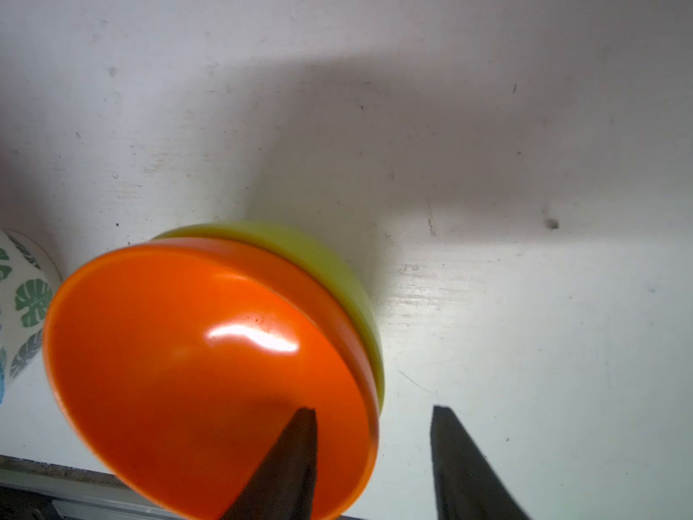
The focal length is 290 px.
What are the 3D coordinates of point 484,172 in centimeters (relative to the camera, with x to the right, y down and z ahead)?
(6.1, -3.6, 12.2)

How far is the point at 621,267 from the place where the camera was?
123 millimetres

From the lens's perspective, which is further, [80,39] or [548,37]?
[80,39]

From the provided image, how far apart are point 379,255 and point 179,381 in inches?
4.08

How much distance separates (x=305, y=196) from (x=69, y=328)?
9.5cm

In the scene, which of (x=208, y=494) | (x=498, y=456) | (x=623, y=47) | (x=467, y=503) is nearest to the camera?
(x=467, y=503)

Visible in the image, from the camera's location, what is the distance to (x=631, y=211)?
0.114 metres

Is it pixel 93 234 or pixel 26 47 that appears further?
pixel 93 234

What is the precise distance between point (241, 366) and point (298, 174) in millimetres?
89

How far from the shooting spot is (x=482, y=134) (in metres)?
0.118

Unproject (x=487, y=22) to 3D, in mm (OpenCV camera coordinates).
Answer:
(53, -83, 104)

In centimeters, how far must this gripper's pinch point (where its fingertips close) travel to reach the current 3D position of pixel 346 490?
2.5

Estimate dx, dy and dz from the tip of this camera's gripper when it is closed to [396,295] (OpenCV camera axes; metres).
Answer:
(0.018, -0.032, 0.059)

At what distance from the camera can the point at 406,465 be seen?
200 mm

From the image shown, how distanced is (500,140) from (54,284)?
0.259 meters

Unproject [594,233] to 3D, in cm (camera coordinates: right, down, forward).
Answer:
(11.1, -1.1, 12.0)

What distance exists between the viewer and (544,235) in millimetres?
126

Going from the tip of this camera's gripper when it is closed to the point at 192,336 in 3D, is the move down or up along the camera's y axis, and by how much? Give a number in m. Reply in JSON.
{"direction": "up", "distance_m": 0.018}

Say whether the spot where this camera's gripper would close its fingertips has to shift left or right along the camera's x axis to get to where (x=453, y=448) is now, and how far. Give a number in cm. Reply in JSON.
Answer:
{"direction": "right", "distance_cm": 1.8}

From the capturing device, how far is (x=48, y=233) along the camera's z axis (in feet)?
0.626

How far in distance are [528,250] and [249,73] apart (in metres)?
0.146

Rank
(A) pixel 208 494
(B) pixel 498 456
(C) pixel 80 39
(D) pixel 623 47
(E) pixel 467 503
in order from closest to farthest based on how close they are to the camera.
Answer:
(E) pixel 467 503
(D) pixel 623 47
(A) pixel 208 494
(C) pixel 80 39
(B) pixel 498 456

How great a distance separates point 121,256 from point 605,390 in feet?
0.720

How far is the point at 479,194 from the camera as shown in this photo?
12.6 cm

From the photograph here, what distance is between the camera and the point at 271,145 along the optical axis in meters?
0.140

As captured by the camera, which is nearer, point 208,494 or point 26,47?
point 208,494

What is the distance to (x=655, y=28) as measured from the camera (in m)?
0.093
